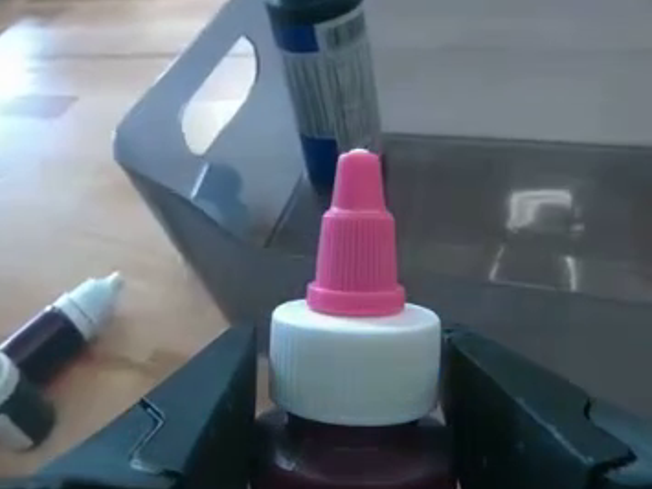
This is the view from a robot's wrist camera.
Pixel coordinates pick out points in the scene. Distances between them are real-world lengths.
d(the point at (61, 339), the point at (87, 85))	0.218 meters.
the pink-capped bottle at (353, 385) depth from viewpoint	0.084 meters.
farther item, the point at (50, 173) vs the point at (289, 488)	The point at (50, 173).
range to the point at (397, 90)	0.303 meters.
the pink-capped bottle at (353, 385)–the point at (289, 488) distance	0.017 meters.
